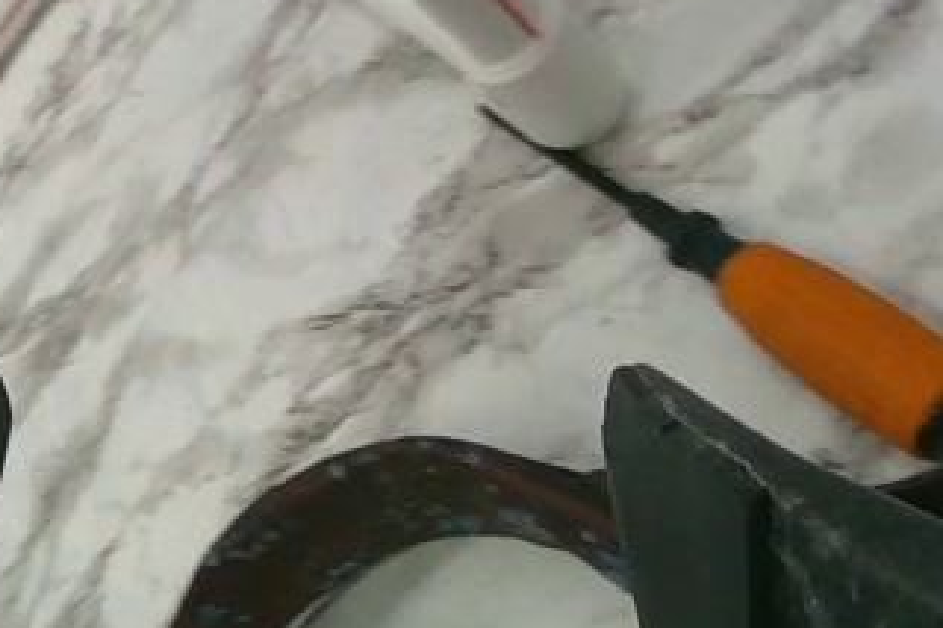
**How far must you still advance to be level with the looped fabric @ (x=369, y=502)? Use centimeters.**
6.8 centimeters

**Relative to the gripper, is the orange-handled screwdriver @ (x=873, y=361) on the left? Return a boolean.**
False

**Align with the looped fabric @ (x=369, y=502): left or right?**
Right

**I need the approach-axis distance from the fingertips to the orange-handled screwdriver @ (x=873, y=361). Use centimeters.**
6.0 centimeters

